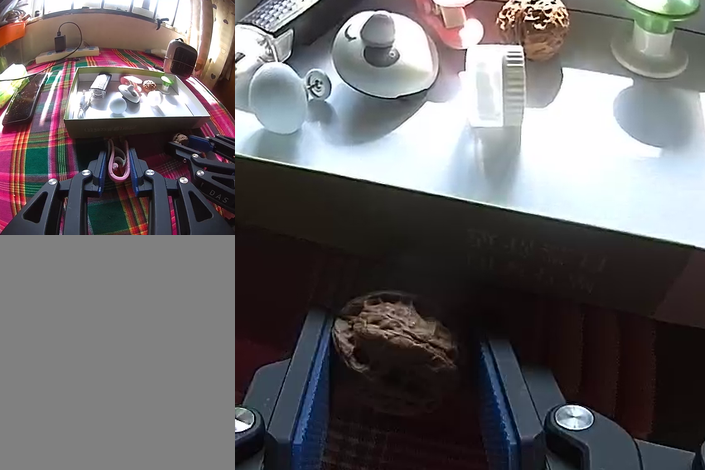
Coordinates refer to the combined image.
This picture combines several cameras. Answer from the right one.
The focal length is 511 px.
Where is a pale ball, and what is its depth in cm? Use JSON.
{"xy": [277, 98], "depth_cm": 17.2}
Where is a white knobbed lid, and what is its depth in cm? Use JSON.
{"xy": [385, 53], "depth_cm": 17.8}
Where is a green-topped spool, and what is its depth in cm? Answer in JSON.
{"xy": [655, 20], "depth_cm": 16.6}
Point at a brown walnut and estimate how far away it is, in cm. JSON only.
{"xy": [397, 364], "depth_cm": 10.2}
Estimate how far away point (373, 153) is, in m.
0.173
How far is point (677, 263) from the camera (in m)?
0.099
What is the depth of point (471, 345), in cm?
10.9
